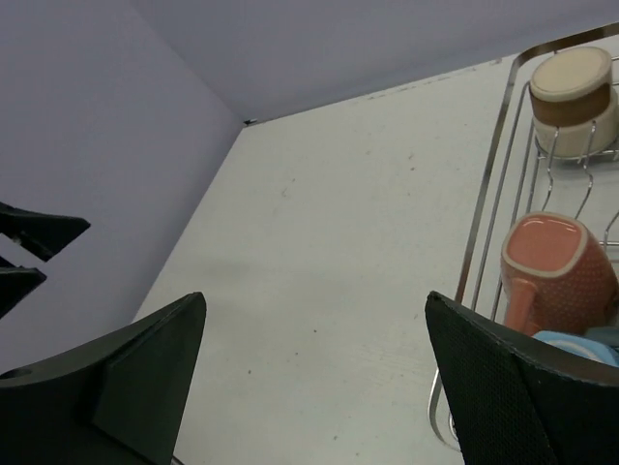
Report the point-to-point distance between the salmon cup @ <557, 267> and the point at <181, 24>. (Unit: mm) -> They're about 893 mm apart.
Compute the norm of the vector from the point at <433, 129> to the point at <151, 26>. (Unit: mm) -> roughly 710 mm
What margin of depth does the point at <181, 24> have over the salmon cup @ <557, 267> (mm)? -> Around 585 mm deeper.
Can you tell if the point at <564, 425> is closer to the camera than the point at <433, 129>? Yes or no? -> Yes
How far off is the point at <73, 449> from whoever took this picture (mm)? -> Estimated at 70 mm.
